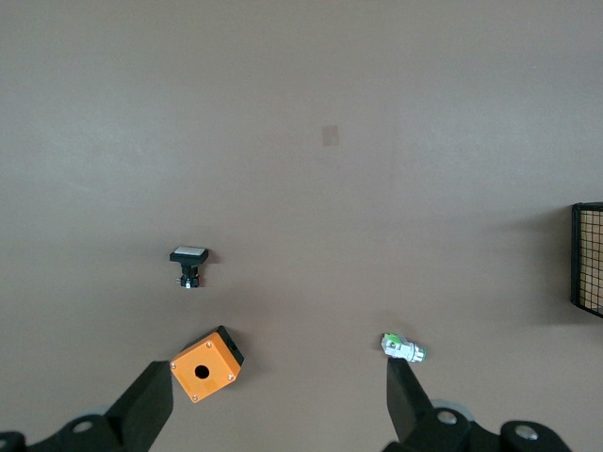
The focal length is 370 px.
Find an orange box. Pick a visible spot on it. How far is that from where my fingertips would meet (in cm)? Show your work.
Where the fingertips would meet: pixel (281, 368), depth: about 16.4 cm
Orange box: pixel (208, 364), depth: about 53.2 cm
Ahead = object depth - fingertip depth = 53.2 - 16.4 = 36.8 cm
Right of the fingertips: about -13.0 cm
Down from the fingertips: about 13.5 cm
Distance = sqrt(ahead^2 + right^2 + down^2) = sqrt(36.8^2 + (-13.0)^2 + 13.5^2) = 41.3 cm
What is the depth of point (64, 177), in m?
0.57
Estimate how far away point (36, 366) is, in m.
0.61
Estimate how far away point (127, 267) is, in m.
0.59
